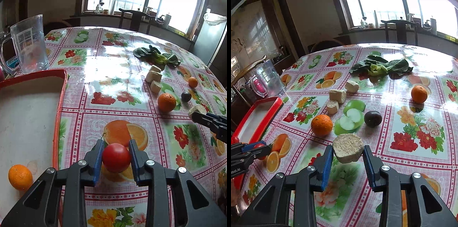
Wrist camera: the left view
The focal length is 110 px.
- Along the viewing direction, how far away is the desk located at (118, 83)?
Options: 215 millimeters | 499 millimeters | 327 millimeters | 761 millimeters
- 215 millimeters
- Along the viewing direction, how far away is the red tray located at (61, 97)?
Options: 275 millimeters | 138 millimeters | 195 millimeters | 388 millimeters
- 138 millimeters
- Along the viewing direction, how far away is the tomato located at (116, 157)?
Options: 95 millimeters | 52 millimeters | 28 millimeters
- 95 millimeters
- Along the viewing direction, how far away is the point at (98, 57)?
Options: 576 millimeters | 268 millimeters
- 268 millimeters
